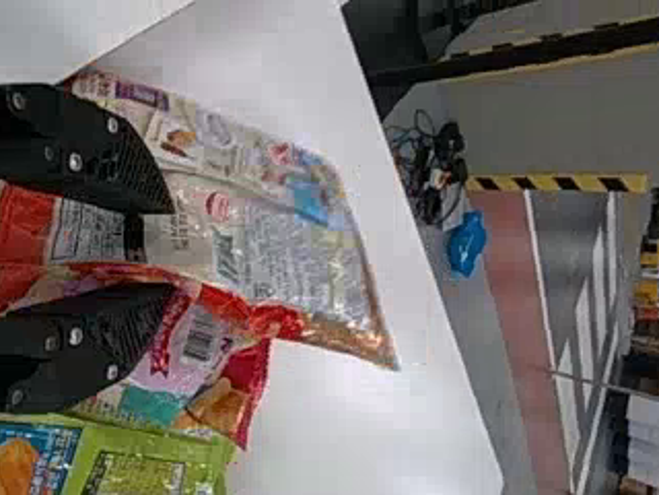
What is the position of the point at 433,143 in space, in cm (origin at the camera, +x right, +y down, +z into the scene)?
(48.3, -48.6, 210.7)

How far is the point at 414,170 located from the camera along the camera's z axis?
6.596ft

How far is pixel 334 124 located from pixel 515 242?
3126 millimetres

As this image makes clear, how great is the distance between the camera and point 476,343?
2913 millimetres

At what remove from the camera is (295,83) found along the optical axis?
417 millimetres

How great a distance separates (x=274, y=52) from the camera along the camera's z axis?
393 mm

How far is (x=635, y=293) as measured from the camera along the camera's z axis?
8.857 metres

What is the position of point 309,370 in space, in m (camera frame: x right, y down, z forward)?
(-0.021, 0.132, 0.480)

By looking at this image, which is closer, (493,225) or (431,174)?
(431,174)

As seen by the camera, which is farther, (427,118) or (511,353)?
(511,353)

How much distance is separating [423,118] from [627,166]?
2.869ft

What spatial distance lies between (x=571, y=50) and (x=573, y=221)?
4.027 metres

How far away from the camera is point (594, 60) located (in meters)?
1.754

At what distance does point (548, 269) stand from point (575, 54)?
3.379m

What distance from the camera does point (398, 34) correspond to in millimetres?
1842

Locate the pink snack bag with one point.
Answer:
[198, 345]

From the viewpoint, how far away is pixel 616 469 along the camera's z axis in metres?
9.288

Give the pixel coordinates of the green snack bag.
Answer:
(132, 460)

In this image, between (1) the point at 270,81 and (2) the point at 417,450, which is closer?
(1) the point at 270,81
